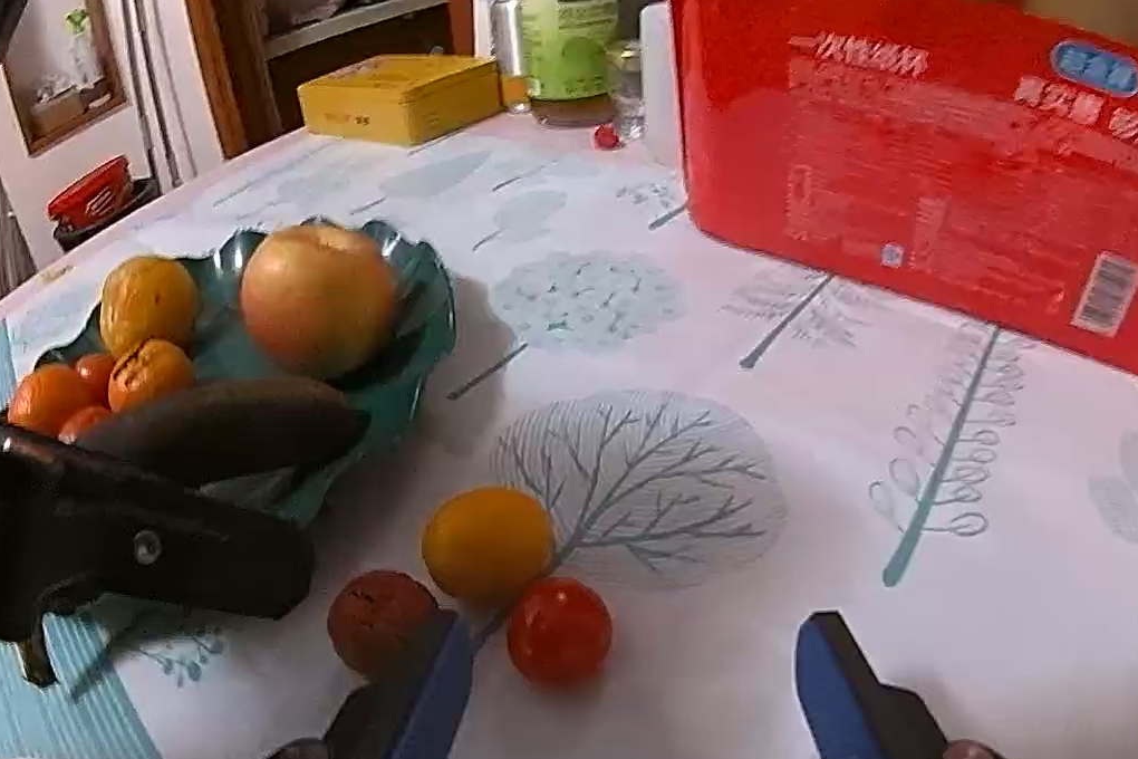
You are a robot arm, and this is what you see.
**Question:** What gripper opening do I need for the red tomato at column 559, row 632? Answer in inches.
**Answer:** 1.0

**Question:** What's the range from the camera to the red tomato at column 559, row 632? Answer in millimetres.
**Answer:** 162

